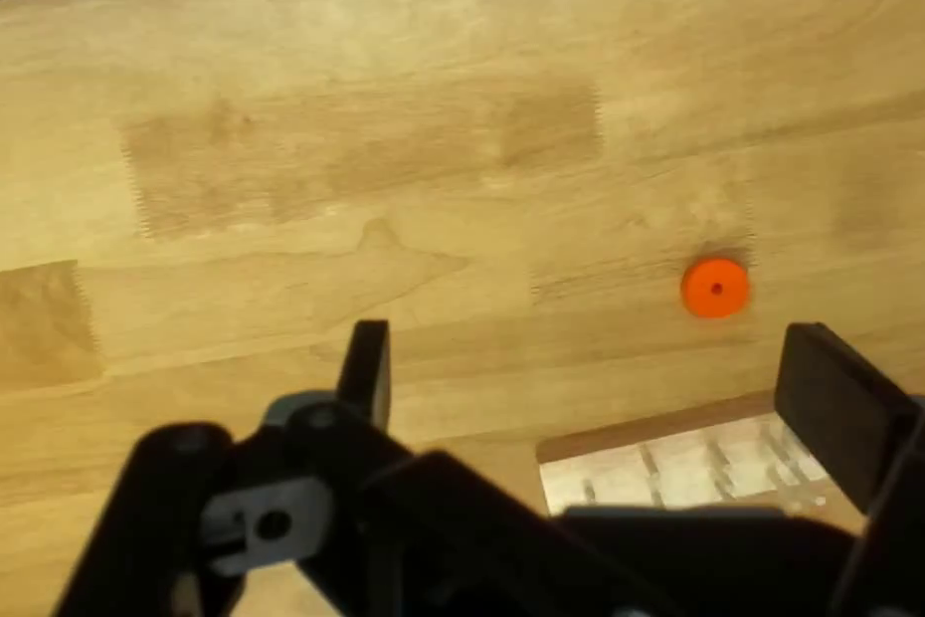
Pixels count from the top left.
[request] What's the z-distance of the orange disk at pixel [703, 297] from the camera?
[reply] roughly 434 mm
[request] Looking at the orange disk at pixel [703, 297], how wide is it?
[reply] roughly 41 mm
